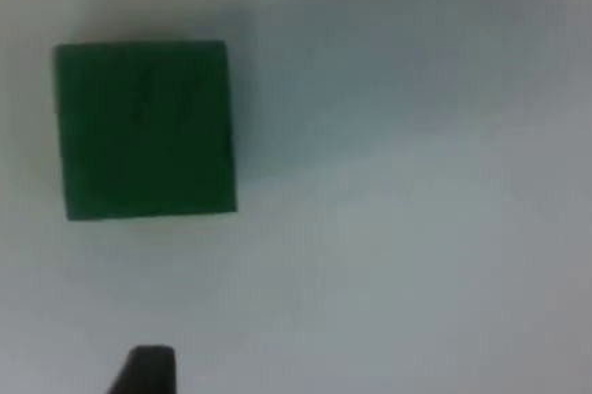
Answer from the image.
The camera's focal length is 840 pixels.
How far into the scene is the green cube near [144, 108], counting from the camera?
Depth: 235 mm.
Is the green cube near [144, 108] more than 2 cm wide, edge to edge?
Yes
